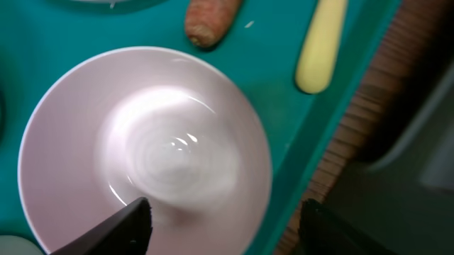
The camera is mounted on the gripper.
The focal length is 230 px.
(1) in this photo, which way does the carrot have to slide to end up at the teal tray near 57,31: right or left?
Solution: left
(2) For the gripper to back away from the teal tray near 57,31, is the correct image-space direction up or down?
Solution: down
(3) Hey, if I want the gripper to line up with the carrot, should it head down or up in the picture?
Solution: up
